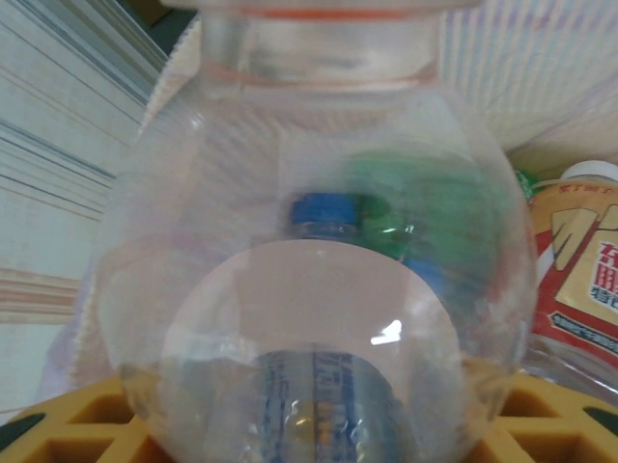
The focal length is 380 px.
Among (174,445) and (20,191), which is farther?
(20,191)

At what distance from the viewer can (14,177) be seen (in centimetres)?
25.8

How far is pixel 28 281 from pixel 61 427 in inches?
9.88

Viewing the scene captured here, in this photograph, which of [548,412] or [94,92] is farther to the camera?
[94,92]

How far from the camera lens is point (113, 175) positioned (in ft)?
1.120

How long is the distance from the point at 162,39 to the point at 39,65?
169.1 cm

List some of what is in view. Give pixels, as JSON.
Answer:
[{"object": "orange neck ring", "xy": [323, 14]}]

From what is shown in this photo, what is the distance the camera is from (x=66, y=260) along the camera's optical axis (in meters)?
0.288

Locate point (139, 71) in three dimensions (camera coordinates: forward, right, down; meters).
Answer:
(0.378, -0.168, -0.159)

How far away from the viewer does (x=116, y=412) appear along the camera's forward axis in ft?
0.236

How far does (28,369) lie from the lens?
25.3 centimetres

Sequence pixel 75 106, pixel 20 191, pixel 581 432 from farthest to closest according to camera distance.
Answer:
1. pixel 75 106
2. pixel 20 191
3. pixel 581 432

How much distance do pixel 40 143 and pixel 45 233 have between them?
0.222ft

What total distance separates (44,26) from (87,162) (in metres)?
0.105

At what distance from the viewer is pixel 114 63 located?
1.145ft

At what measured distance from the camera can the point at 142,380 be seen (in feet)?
0.248

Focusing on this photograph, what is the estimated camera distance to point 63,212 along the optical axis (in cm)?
28.9

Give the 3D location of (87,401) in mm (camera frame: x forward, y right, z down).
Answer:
(68, -40, 32)
